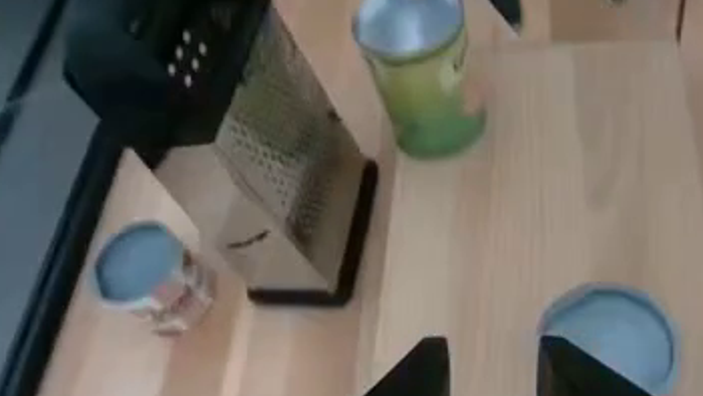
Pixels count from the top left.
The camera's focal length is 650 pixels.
Q: To push the grater out of the shot without it ever being centred, should the camera turn right or left?
A: right
Q: Suppose a toy car drives from the grater straight to the photo's left side. Does it have to cross the middle of the photo?
A: no
